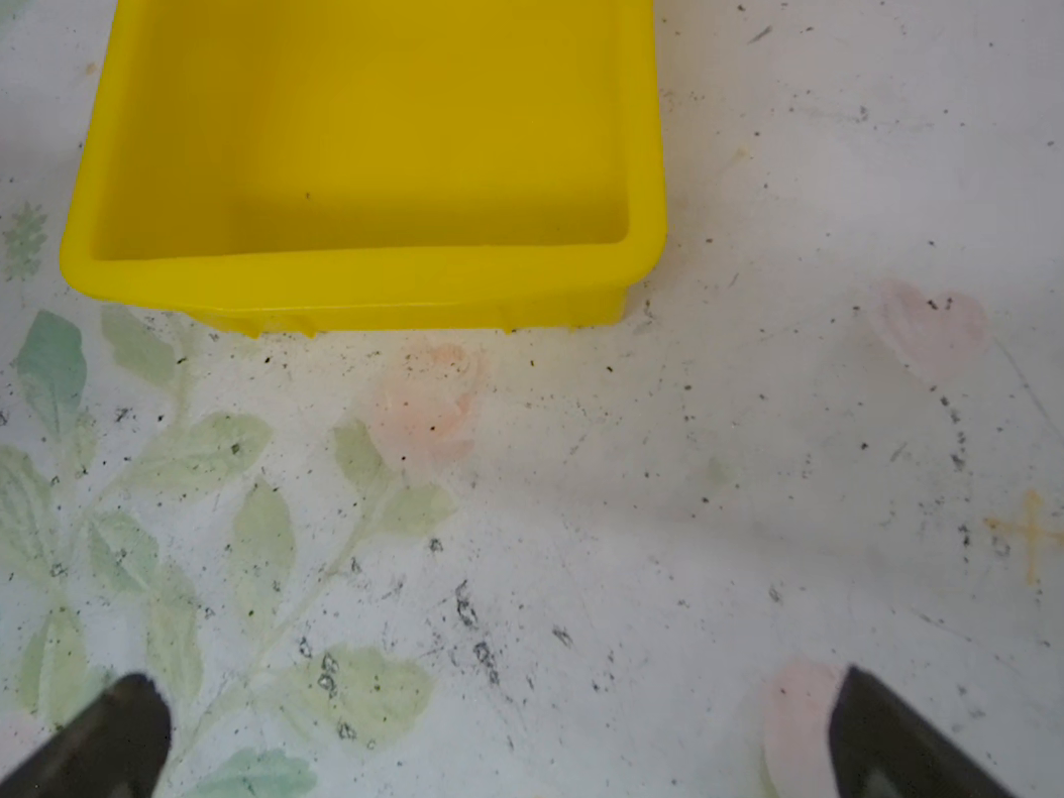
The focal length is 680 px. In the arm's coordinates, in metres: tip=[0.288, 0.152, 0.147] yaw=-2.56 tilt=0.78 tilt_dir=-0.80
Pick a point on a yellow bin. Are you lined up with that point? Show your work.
Yellow bin: pixel (374, 134)
Spot straight below the gripper: (563, 607)
Gap right in the picture: about -0.072 m
Gap up in the picture: about 0.172 m
Picture right, in the arm's axes = (cos(yaw), sin(yaw)) = (cos(-2.56), sin(-2.56)) = (-0.836, -0.549)
Picture up, in the arm's axes = (-sin(yaw), cos(yaw)) = (0.549, -0.836)
Move = gap right * picture right + gap up * picture up = -0.072 * (-0.836, -0.549) + 0.172 * (0.549, -0.836) = (0.155, -0.104) m
New position = tip + move = (0.288, 0.152) + (0.155, -0.104) = (0.443, 0.048) m
Length of the move = sqrt(0.155^2 + (-0.104)^2) = 0.187 m
Lined up (within 0.02 m)? 0.187 >= 0.02, so no
